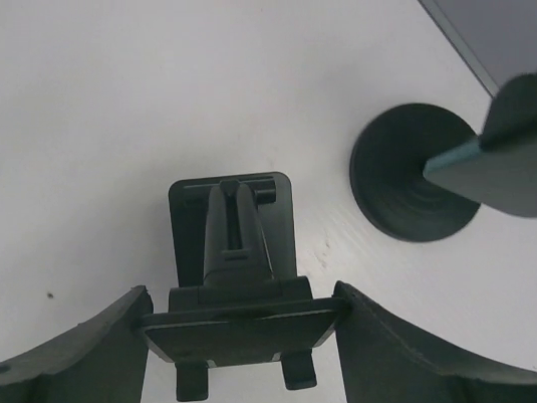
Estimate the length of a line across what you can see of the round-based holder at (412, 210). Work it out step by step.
True size: about 10.7 cm
Opposite edges: (408, 105), (418, 241)
Size in the image = sqrt((418 - 408)^2 + (241 - 105)^2) = 136 px
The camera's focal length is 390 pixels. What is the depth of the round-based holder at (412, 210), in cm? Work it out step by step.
Distance from the camera = focal length * true size / size in the image = 390 * 10.7 / 136 = 30.7 cm
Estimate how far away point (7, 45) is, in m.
0.292
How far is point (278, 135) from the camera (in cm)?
30.7
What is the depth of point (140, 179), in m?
0.294
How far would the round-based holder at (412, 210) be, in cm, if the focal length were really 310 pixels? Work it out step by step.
Distance from the camera = focal length * true size / size in the image = 310 * 10.7 / 136 = 24.4 cm
